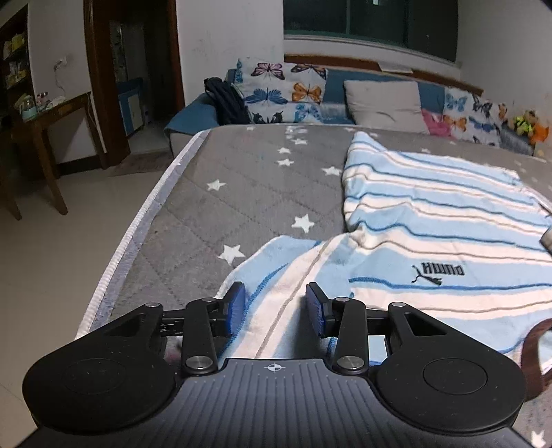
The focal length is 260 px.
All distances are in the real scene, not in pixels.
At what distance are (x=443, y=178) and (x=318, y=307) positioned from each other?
33.4 cm

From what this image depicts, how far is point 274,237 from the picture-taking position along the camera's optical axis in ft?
0.803

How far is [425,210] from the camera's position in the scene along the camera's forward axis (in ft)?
0.856

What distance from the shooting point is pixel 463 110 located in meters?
1.514

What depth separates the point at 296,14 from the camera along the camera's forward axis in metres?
1.889

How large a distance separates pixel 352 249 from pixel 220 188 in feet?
0.606

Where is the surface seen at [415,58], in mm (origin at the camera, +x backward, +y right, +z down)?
(-1986, 1475, -1779)

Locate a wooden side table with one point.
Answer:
(52, 114)

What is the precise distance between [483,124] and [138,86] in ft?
12.553

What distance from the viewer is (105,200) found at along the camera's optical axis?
1.653 metres

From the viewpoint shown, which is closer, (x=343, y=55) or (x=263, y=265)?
(x=263, y=265)

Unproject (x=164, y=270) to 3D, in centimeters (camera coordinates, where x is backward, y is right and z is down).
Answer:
(-21.3, -9.9, 3.8)

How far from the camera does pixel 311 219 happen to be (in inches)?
10.49

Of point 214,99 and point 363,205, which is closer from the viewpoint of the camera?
point 363,205

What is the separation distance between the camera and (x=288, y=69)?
4.855 feet

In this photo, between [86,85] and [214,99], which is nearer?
[214,99]

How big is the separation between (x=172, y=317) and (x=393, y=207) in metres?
0.247

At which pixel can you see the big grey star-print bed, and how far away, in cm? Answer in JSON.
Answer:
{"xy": [242, 193], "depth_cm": 30.7}

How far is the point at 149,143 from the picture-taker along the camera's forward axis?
8.135ft
